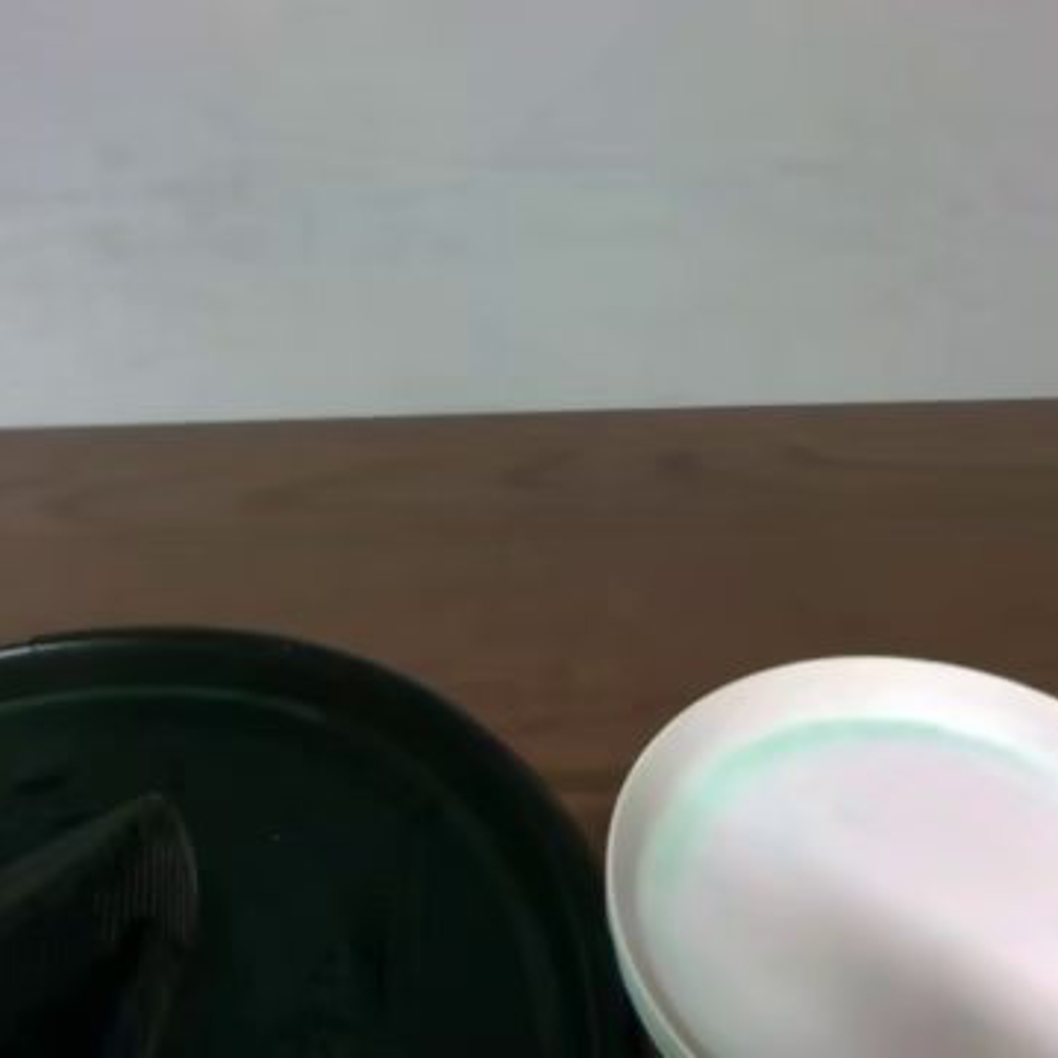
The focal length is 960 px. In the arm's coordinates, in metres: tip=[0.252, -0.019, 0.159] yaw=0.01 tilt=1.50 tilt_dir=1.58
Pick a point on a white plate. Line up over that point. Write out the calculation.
White plate: pixel (874, 827)
Where the gripper would land: below the image
Error right in the image ≈ 0.074 m
Error up in the image ≈ 0.166 m
Image right, in the arm's axes = (cos(yaw), sin(yaw)) = (cos(0.01), sin(0.01)) = (1.000, 0.010)
Image up, in the arm's axes = (-sin(yaw), cos(yaw)) = (-0.010, 1.000)
Move = error right × image right + error up × image up = 0.074 × (1.000, 0.010) + 0.166 × (-0.010, 1.000) = (0.072, 0.167) m
Goal = tip + move = (0.252, -0.019) + (0.072, 0.167) = (0.324, 0.148) m
Distance to move = √(0.072² + 0.167²) = 0.182 m
Lined up before the move (within 0.02 m)? 0.182 ≥ 0.02, so no
